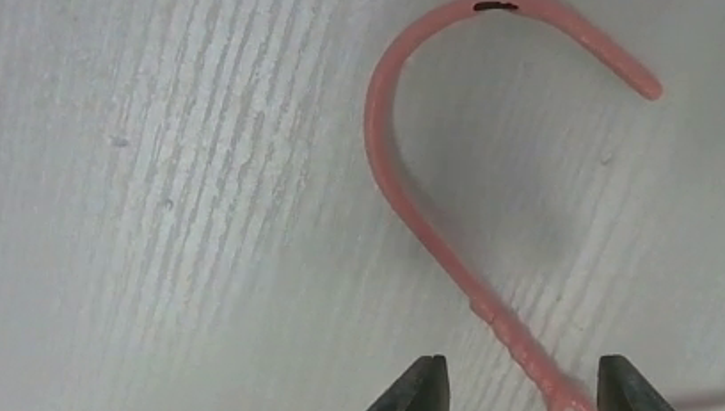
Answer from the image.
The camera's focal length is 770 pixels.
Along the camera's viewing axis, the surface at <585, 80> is fifteen centimetres out.
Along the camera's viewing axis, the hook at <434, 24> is fifteen centimetres out.
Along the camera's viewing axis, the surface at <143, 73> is sixteen centimetres out.
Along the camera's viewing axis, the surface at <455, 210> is sixteen centimetres out.
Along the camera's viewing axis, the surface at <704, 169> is sixteen centimetres out.
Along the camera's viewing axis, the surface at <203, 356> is eighteen centimetres out.
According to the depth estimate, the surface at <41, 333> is eighteen centimetres from the camera.
